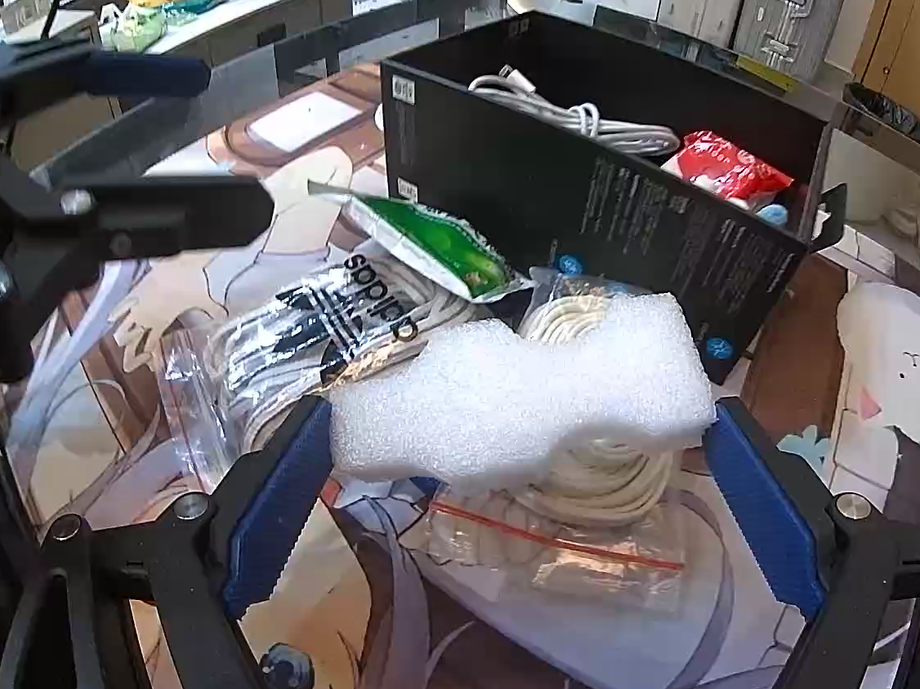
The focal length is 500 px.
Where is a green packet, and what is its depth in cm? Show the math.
Pixel: (408, 230)
Edges: (343, 188), (514, 291)
Apparent size = sqrt((514 - 343)**2 + (291 - 188)**2) = 200 px
True size ~ 7.1 cm
Depth = focal length * true size / apparent size = 500 * 7.1 / 200 = 17.8 cm
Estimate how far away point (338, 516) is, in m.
0.134
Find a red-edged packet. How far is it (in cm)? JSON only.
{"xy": [708, 160], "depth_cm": 23.0}
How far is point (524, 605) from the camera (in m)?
0.121
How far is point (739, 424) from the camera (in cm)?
9.6
